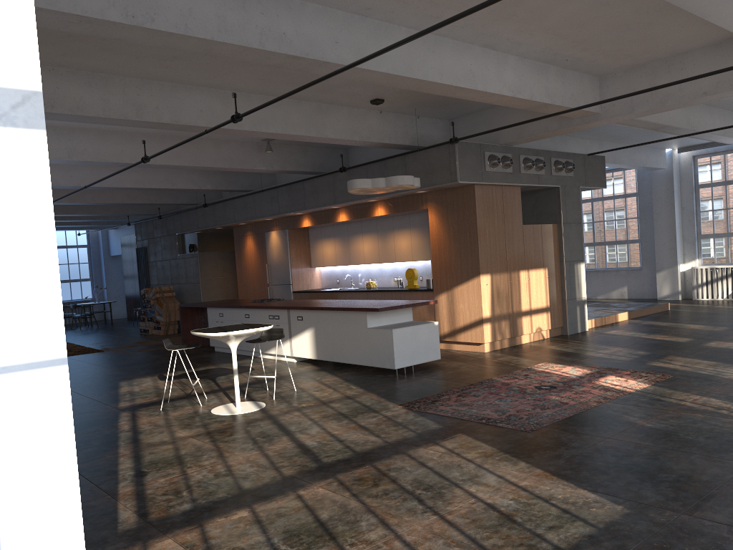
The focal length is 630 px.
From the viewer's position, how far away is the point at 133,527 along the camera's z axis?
4106 mm

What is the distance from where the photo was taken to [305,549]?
361cm

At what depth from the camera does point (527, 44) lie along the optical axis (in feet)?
23.9

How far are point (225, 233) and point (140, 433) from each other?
37.5 feet

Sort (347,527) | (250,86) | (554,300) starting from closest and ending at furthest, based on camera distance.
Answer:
(347,527)
(250,86)
(554,300)

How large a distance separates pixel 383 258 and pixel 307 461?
7.77 m

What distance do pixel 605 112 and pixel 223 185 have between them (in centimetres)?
888

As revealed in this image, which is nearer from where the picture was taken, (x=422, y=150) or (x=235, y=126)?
(x=235, y=126)

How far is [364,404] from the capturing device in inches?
282

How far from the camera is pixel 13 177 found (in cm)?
162

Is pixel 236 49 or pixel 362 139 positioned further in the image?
pixel 362 139

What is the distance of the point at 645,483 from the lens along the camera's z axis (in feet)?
13.9

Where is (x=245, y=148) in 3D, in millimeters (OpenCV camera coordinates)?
(-2741, -2589, 11705)

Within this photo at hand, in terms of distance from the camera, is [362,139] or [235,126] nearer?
[235,126]

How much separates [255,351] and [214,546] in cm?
791

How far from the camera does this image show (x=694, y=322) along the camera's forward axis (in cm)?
1212

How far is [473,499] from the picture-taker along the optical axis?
418cm

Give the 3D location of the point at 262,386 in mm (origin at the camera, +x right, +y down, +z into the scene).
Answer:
(-1796, 1335, 8685)

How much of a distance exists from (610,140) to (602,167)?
7.85ft

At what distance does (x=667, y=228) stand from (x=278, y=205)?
10.3 m

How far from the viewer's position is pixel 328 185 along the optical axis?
12160 mm

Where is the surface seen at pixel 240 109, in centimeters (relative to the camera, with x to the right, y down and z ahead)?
(-204, -238, 843)

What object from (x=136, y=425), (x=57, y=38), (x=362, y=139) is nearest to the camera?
(x=57, y=38)
